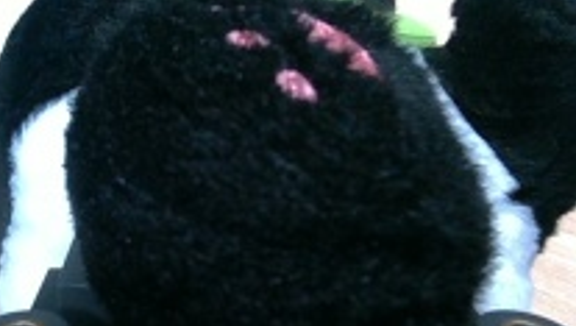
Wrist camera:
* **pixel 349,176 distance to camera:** 5.7 centimeters
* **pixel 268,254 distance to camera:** 5.7 centimeters
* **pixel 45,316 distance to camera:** 7.0 centimeters
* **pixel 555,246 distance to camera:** 26.9 centimeters
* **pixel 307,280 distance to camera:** 5.8 centimeters
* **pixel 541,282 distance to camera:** 25.9 centimeters
